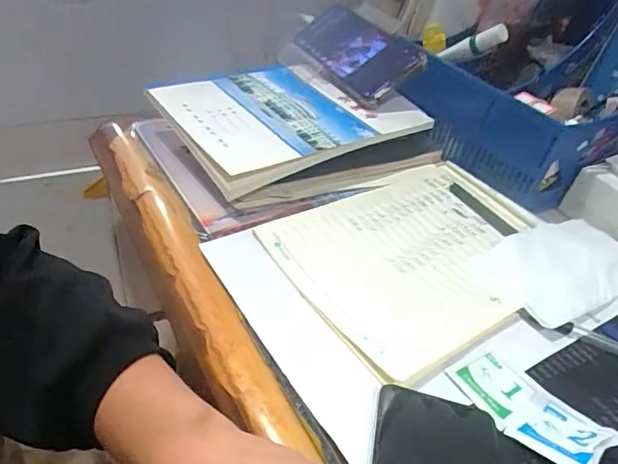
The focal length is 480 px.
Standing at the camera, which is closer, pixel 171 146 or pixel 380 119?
pixel 171 146

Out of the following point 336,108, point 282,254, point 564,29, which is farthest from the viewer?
point 564,29

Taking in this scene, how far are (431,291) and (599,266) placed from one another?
0.529ft

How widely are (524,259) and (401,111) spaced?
8.41 inches

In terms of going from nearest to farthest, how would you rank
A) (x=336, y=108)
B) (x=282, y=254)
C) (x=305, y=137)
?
(x=282, y=254)
(x=305, y=137)
(x=336, y=108)

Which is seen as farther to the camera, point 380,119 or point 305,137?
point 380,119

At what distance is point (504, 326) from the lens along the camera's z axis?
37.9 centimetres

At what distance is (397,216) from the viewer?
1.527ft

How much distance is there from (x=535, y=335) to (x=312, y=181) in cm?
23.4

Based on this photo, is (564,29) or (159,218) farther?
(564,29)

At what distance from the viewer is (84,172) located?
2.976 ft

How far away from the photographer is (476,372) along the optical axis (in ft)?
1.113

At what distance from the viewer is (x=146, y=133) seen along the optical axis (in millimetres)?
517

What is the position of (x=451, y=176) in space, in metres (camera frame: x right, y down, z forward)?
(0.148, -0.057, 0.524)

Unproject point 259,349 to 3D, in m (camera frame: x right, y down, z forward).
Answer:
(-0.034, 0.081, 0.327)

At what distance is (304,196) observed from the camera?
1.537 feet

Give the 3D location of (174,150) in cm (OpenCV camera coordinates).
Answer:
(-13.7, -8.2, 48.9)

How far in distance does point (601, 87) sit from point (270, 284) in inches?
16.62

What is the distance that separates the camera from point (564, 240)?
46.0 centimetres

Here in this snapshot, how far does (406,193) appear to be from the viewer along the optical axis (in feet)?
1.624

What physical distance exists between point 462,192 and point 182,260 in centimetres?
29.4

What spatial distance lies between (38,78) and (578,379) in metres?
0.871

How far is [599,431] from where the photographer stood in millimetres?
302
